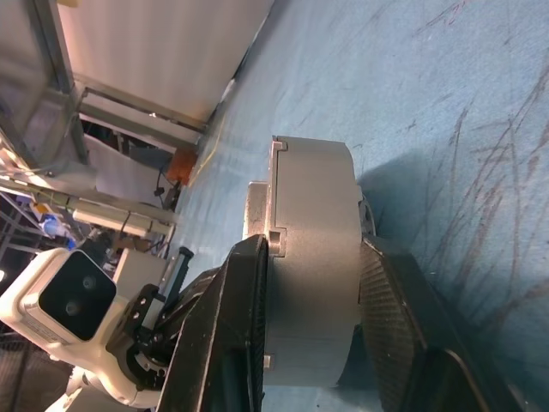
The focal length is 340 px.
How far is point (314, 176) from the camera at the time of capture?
106 mm

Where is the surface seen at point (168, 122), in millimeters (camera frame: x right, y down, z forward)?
(-302, -254, 999)

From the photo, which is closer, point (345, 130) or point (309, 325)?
point (309, 325)

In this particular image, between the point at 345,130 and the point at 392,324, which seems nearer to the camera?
the point at 392,324

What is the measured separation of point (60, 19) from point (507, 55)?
931 mm

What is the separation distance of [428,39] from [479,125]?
0.213 ft

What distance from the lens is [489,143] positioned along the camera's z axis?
0.11 meters

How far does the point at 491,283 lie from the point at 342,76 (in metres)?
0.18

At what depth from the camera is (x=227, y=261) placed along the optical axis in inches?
3.06

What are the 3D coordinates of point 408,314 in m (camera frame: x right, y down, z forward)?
(0.026, 0.020, 0.063)

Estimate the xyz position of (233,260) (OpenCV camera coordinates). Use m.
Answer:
(-0.008, 0.012, 0.077)

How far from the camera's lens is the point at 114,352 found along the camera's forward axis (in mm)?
206

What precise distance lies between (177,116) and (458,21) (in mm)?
930

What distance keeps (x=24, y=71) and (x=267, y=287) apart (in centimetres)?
93.0

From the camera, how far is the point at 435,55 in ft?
0.48

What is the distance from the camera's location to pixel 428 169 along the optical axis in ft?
0.42

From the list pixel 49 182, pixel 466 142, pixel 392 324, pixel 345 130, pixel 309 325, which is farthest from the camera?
pixel 49 182

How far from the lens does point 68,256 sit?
190mm

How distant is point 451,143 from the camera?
0.12m

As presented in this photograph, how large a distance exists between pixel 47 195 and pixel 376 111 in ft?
3.22

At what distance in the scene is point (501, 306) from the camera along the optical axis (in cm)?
8.9

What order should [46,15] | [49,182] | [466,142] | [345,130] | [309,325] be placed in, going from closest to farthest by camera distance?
[309,325] → [466,142] → [345,130] → [46,15] → [49,182]

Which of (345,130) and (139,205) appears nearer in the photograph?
(345,130)
